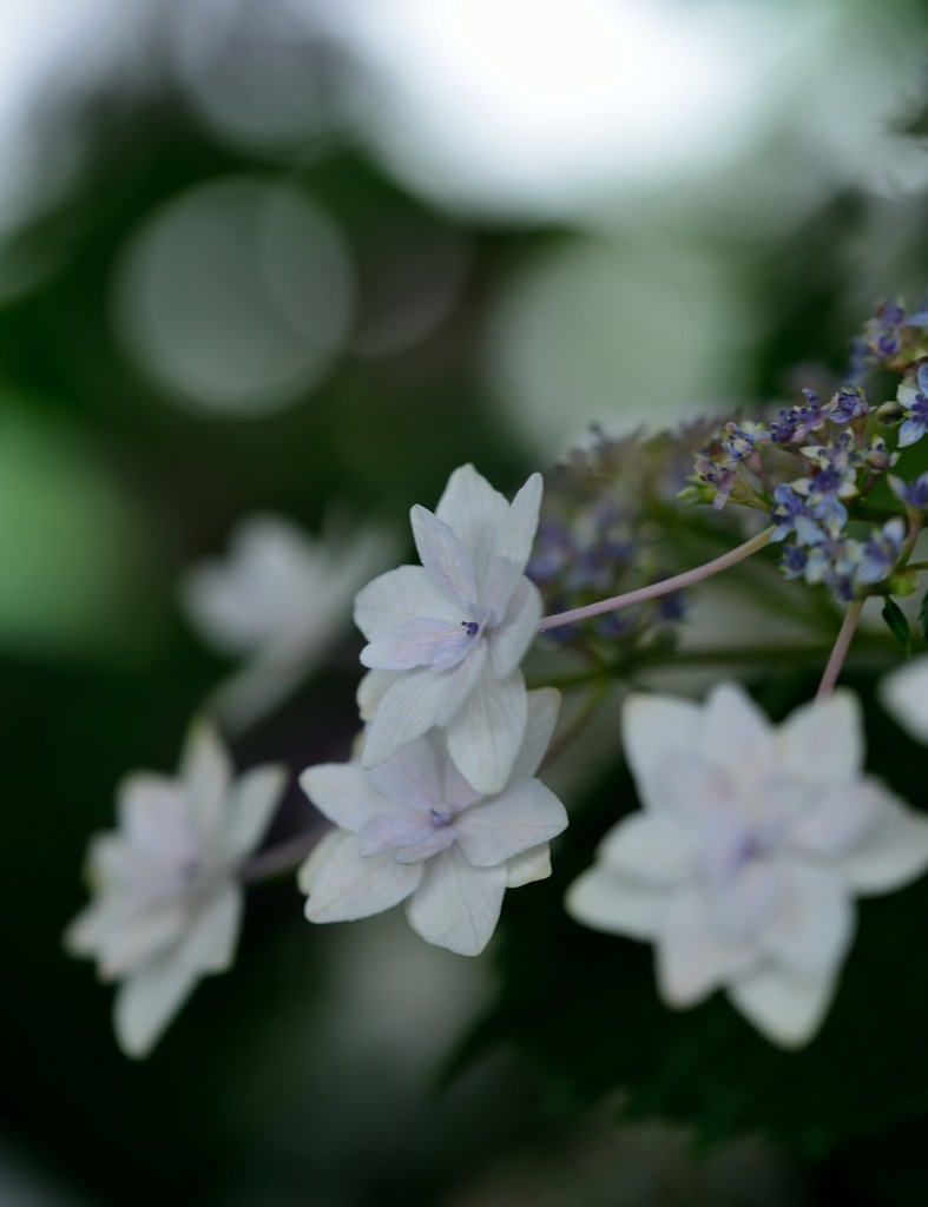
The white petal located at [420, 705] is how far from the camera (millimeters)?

Approx. 220 millimetres.

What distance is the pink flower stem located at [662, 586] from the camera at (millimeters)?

Approx. 218 millimetres.

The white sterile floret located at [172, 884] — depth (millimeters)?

Approx. 274 millimetres.

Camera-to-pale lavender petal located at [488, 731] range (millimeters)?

Approx. 217 millimetres.

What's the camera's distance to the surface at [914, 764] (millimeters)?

Approx. 307 millimetres.

